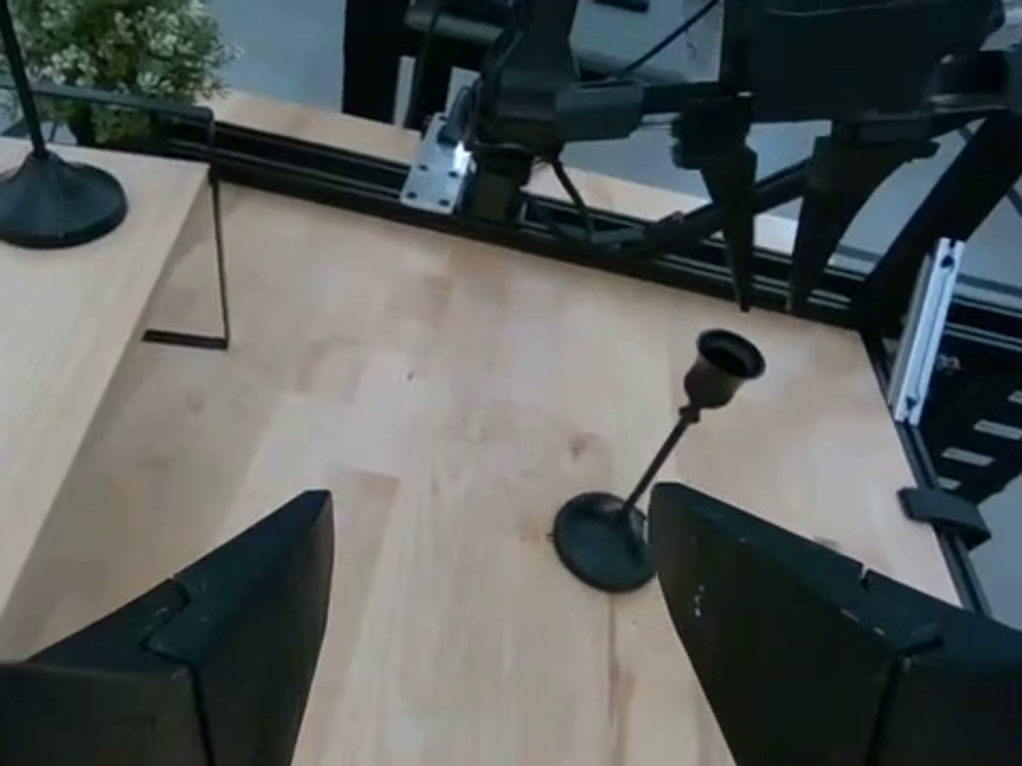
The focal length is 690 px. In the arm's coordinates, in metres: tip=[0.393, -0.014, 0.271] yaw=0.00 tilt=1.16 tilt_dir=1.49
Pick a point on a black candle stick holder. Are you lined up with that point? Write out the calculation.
Black candle stick holder: pixel (599, 522)
Spot straight below the gripper: below the picture
Error right in the picture ≈ 0.143 m
Error up in the picture ≈ 0.188 m
Picture right, in the arm's axes = (cos(yaw), sin(yaw)) = (cos(0.00), sin(0.00)) = (1.000, 0.000)
Picture up, in the arm's axes = (-sin(yaw), cos(yaw)) = (0.000, 1.000)
Move = error right * picture right + error up * picture up = 0.143 * (1.000, 0.000) + 0.188 * (0.000, 1.000) = (0.143, 0.188) m
New position = tip + move = (0.393, -0.014) + (0.143, 0.188) = (0.536, 0.174) m
Length of the move = sqrt(0.143^2 + 0.188^2) = 0.236 m
Lined up (within 0.02 m)? 0.236 >= 0.02, so no
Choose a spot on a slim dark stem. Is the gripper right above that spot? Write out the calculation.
Slim dark stem: pixel (41, 145)
Spot straight below the gripper: below the picture
Error right in the picture ≈ -0.181 m
Error up in the picture ≈ 0.250 m
Picture right, in the arm's axes = (cos(yaw), sin(yaw)) = (cos(0.00), sin(0.00)) = (1.000, 0.000)
Picture up, in the arm's axes = (-sin(yaw), cos(yaw)) = (0.000, 1.000)
Move = error right * picture right + error up * picture up = -0.181 * (1.000, 0.000) + 0.250 * (0.000, 1.000) = (-0.181, 0.250) m
New position = tip + move = (0.393, -0.014) + (-0.181, 0.250) = (0.212, 0.236) m
Length of the move = sqrt((-0.181)^2 + 0.250^2) = 0.309 m
Lined up (within 0.02 m)? 0.309 >= 0.02, so no
